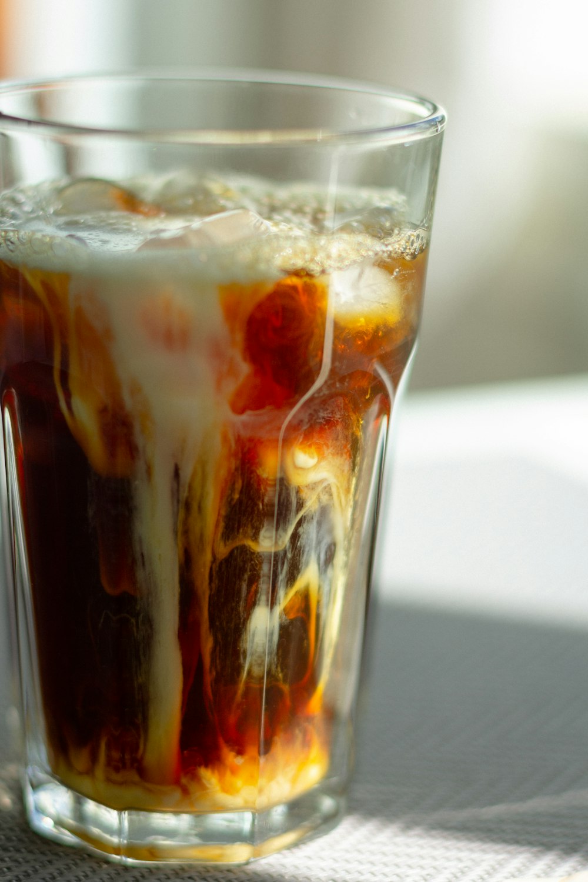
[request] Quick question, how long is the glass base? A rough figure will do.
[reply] 6 centimeters.
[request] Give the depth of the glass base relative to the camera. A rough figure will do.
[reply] 31 centimeters.
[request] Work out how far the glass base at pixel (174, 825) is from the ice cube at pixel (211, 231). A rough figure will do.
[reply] 12 centimeters.
